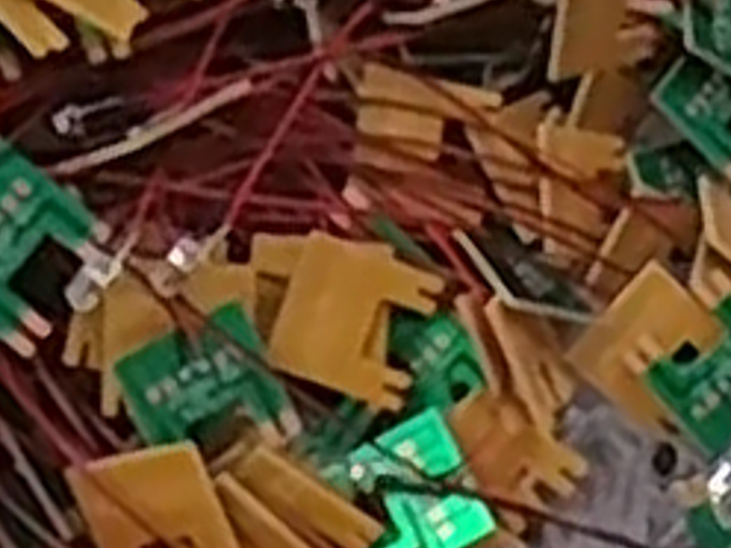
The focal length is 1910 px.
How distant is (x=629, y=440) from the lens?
350mm

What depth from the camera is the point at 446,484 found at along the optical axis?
327mm

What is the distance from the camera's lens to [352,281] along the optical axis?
33.2 cm

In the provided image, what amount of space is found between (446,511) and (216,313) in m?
0.051

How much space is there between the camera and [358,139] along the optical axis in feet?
1.115

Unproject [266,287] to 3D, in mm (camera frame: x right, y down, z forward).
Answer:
(-17, 2, 329)

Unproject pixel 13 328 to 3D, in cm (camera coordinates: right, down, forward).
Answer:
(-5.4, 0.8, 30.3)

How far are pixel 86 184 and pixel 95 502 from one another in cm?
5.2

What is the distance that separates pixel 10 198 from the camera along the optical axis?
303mm

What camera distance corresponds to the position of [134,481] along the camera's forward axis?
0.316 meters

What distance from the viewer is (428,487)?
1.073ft

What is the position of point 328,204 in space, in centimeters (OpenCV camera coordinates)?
(-0.6, -1.2, 33.5)

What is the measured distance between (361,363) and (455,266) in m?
0.024

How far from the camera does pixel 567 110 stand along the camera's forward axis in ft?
1.186

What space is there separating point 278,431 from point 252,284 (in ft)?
0.083

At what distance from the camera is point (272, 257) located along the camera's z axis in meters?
0.330

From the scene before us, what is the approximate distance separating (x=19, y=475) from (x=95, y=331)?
28 mm

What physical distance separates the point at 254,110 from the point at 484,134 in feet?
0.144
